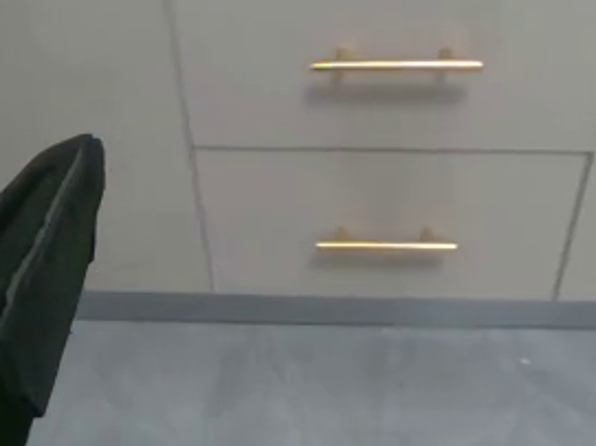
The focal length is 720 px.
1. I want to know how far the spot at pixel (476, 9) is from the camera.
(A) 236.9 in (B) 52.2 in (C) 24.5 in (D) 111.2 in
C
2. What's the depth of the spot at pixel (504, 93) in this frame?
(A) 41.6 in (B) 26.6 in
B
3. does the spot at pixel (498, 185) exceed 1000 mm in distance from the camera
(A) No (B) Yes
A
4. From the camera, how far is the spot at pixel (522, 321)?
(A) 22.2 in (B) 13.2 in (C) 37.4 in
C
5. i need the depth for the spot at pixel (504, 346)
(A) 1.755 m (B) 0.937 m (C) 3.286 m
B
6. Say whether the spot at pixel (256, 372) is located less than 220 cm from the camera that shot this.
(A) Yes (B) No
A
